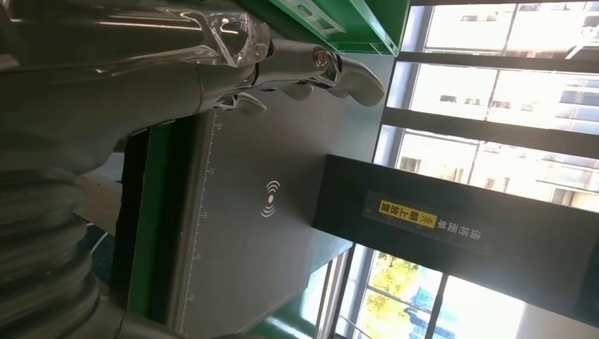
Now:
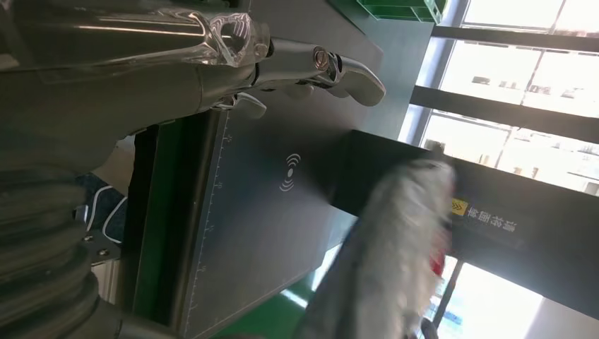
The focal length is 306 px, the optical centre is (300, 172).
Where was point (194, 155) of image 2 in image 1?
[179, 188]
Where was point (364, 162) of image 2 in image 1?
[340, 184]
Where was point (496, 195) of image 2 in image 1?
[462, 206]
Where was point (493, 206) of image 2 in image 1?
[460, 217]
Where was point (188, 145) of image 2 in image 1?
[173, 180]
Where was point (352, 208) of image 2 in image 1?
[331, 229]
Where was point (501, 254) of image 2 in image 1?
[471, 261]
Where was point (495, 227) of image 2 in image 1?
[463, 236]
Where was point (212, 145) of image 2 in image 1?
[196, 178]
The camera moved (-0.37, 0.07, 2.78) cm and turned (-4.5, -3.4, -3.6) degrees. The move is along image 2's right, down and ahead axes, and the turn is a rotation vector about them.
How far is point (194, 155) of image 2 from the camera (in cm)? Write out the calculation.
Match in image 1: (179, 188)
Lens distortion: small
With the camera's turn undone = (179, 188) rotated by (4.5, 3.4, 3.6) degrees = (200, 157)
Disparity in x = 200 - 194 = 6 px, too small to triangulate
Depth by eye ≈ 28.3 cm
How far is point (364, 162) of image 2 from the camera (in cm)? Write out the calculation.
Match in image 1: (340, 184)
Lens distortion: small
With the camera's turn undone = (340, 184) rotated by (4.5, 3.4, 3.6) degrees = (359, 163)
Disparity in x = 359 - 364 = -5 px, too small to triangulate
Depth by eye ≈ 53.3 cm
